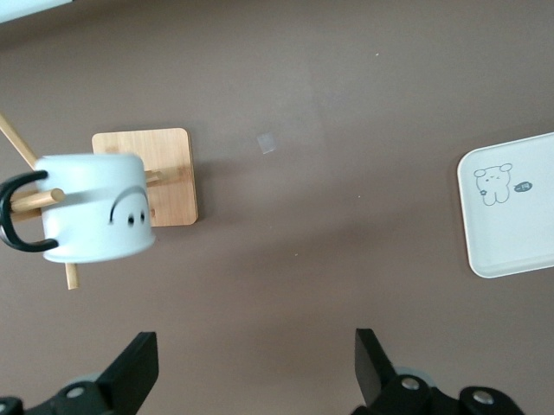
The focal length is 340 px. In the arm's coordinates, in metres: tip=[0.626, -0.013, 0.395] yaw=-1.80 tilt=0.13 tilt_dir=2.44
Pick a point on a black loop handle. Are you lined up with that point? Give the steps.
Black loop handle: pixel (9, 188)
Spot straight below the gripper: (288, 198)
Gap right in the image ~ -0.184 m
Gap up in the image ~ 0.066 m
Image right, in the arm's axes = (cos(yaw), sin(yaw)) = (cos(-1.80), sin(-1.80)) = (-0.227, -0.974)
Image up, in the arm's axes = (-sin(yaw), cos(yaw)) = (0.974, -0.227)
Move = gap right * image right + gap up * image up = -0.184 * (-0.227, -0.974) + 0.066 * (0.974, -0.227) = (0.106, 0.164) m
Goal = tip + move = (0.626, -0.013) + (0.106, 0.164) = (0.732, 0.151) m
Distance to move = sqrt(0.106**2 + 0.164**2) = 0.195 m
Lined up (within 0.02 m)? 0.195 >= 0.02, so no
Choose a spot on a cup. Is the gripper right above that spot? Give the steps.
Cup: pixel (100, 224)
Spot straight below the gripper: (288, 198)
Gap right in the image ~ -0.144 m
Gap up in the image ~ 0.030 m, ignoring height (the point only appears below the landing spot because of the viewpoint)
Image right, in the arm's axes = (cos(yaw), sin(yaw)) = (cos(-1.80), sin(-1.80)) = (-0.227, -0.974)
Image up, in the arm's axes = (-sin(yaw), cos(yaw)) = (0.974, -0.227)
Move = gap right * image right + gap up * image up = -0.144 * (-0.227, -0.974) + 0.030 * (0.974, -0.227) = (0.062, 0.133) m
Goal = tip + move = (0.626, -0.013) + (0.062, 0.133) = (0.688, 0.120) m
Distance to move = sqrt(0.062**2 + 0.133**2) = 0.147 m
Lined up (within 0.02 m)? 0.147 >= 0.02, so no
